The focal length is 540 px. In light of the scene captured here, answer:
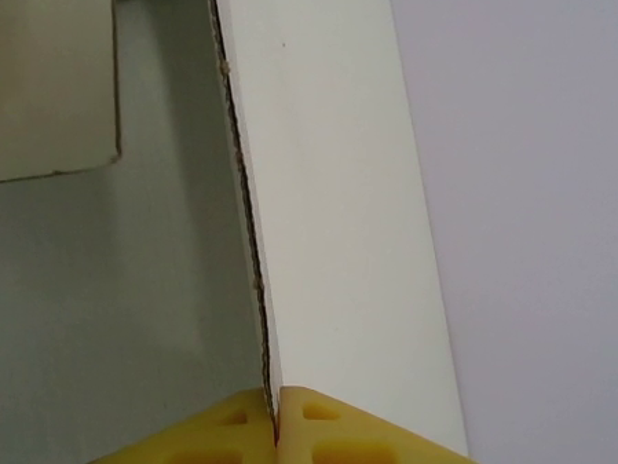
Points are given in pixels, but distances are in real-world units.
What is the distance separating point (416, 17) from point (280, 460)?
18.52 inches

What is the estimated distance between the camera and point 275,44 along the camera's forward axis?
0.971 feet

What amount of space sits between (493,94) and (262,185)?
0.924ft

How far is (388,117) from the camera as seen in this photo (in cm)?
45.0

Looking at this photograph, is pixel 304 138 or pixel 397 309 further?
pixel 397 309

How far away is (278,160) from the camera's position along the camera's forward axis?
290mm

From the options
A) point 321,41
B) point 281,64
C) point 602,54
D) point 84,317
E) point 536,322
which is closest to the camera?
point 84,317

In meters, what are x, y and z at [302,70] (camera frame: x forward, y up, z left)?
(0.322, 0.097, 0.004)

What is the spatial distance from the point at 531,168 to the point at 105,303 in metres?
0.40

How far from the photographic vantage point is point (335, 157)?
35.2 centimetres

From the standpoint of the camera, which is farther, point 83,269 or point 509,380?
point 509,380

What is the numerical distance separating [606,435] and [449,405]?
5.60 inches

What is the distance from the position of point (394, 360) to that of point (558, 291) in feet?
0.60

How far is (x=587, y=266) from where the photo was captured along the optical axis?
48.1cm

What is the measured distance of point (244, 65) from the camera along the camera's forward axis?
268 mm

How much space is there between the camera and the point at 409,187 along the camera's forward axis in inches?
19.02

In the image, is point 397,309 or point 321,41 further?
point 397,309

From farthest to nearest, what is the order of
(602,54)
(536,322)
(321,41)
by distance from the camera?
(536,322) → (602,54) → (321,41)

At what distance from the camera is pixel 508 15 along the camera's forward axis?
44.3 centimetres

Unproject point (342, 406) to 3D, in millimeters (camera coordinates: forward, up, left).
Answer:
(84, -27, -5)

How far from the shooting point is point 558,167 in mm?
465

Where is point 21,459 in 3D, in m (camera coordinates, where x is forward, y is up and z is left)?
(0.152, -0.066, 0.084)

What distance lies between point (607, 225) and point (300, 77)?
0.30 m
